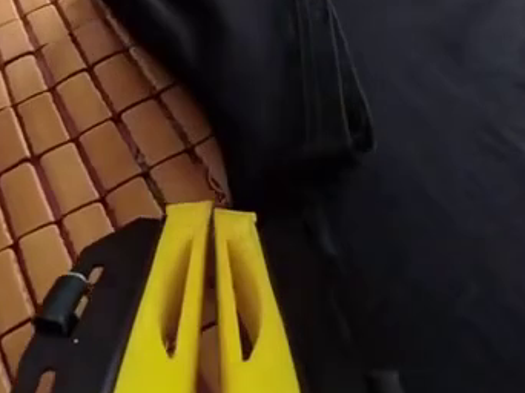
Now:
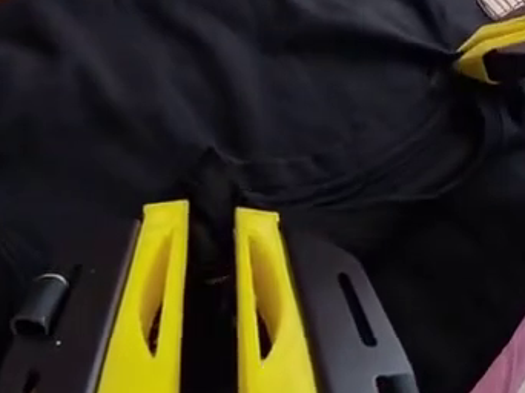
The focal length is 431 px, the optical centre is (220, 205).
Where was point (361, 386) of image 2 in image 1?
on the gripper
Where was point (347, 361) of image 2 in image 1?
on the gripper
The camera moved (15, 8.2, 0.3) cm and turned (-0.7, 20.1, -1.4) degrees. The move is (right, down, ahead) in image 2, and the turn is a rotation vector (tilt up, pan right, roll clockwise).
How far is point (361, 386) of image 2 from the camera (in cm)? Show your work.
Match in image 1: it moves with the camera, so can't triangulate
Estimated depth ≈ 7.2 cm
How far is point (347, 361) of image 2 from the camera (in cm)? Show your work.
Match in image 1: it moves with the camera, so can't triangulate
Estimated depth ≈ 7.6 cm
